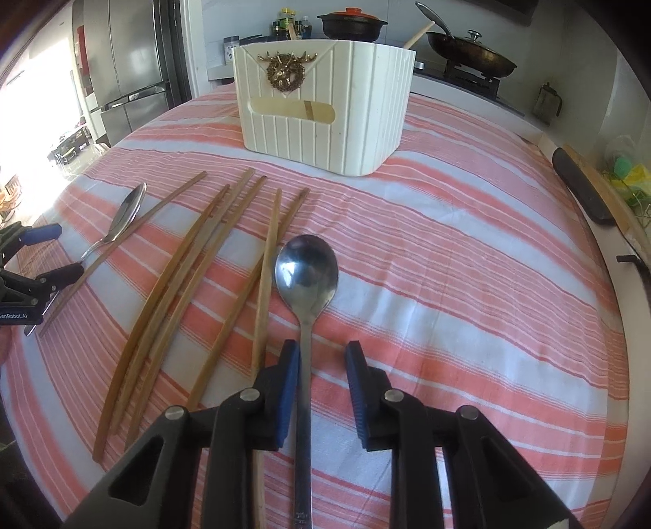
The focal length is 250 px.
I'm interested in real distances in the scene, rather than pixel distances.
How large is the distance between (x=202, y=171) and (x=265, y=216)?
11.3cm

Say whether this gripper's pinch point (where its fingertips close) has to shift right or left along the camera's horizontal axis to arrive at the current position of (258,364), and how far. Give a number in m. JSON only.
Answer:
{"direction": "left", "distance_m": 0.033}

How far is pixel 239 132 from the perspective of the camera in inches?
10.84

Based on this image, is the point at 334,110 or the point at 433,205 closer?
the point at 334,110

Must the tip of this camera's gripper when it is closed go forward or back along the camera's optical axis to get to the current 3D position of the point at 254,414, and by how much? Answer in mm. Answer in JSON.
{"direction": "back", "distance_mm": 61}

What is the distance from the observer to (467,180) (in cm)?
22.1

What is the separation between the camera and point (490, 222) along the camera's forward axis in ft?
0.61

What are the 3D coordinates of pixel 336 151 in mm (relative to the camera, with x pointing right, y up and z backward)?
(13, 112, -196)

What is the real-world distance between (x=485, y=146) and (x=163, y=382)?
1.585 feet

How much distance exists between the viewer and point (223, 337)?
12.7cm

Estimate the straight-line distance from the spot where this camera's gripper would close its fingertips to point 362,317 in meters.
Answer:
0.03

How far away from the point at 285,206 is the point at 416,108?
402 millimetres

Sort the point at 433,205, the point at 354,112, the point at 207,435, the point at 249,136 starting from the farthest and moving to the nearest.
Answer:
the point at 249,136 → the point at 433,205 → the point at 354,112 → the point at 207,435

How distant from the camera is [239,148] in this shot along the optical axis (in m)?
0.25

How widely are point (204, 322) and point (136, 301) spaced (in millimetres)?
60

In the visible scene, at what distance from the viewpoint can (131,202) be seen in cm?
17.4

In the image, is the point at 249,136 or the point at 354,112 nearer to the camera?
the point at 354,112

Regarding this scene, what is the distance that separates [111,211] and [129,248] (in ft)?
0.29

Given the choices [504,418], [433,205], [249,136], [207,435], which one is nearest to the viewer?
[207,435]

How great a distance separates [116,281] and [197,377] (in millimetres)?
110

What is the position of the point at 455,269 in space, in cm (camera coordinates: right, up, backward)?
(9.3, 0.8, -15.6)

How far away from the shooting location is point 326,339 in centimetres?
13.0

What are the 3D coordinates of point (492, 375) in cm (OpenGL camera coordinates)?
(10.0, -5.5, -11.4)

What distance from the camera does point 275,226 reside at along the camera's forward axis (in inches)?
6.86

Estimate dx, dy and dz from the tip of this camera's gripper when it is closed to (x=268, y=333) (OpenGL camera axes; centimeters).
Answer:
(-2.9, 0.9, 0.0)

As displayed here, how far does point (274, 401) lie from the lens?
0.07 meters
